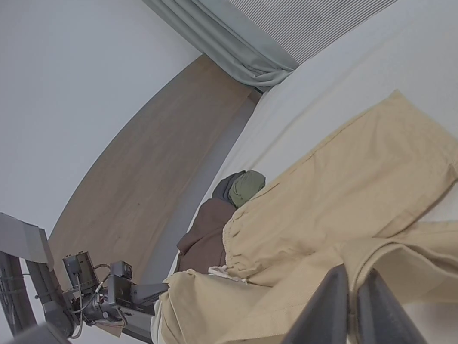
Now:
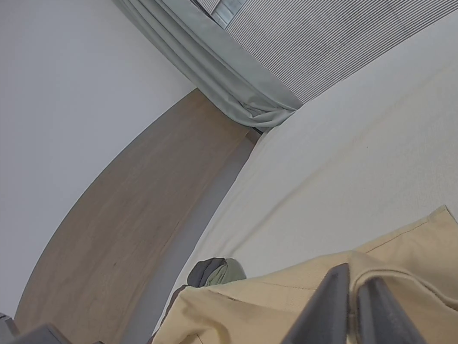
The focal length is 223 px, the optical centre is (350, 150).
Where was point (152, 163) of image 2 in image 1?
[169, 118]
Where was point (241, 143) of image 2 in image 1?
[244, 102]
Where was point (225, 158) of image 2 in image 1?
[233, 113]
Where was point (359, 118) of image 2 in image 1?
[349, 62]
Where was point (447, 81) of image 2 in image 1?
[412, 29]
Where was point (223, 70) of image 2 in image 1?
[228, 35]
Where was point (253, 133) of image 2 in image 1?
[255, 93]
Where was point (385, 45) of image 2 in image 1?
[372, 10]
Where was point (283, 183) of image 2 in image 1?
[290, 114]
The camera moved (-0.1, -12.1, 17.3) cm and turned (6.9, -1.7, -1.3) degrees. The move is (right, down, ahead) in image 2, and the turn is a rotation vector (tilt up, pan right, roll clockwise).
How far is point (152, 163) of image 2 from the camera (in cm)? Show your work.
Same point in image 1: (169, 118)
Lens distortion: too large to triangulate
Depth by eye: about 75.7 cm
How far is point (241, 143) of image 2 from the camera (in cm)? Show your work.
Same point in image 1: (244, 102)
Lens distortion: too large to triangulate
Depth by eye: about 116.4 cm
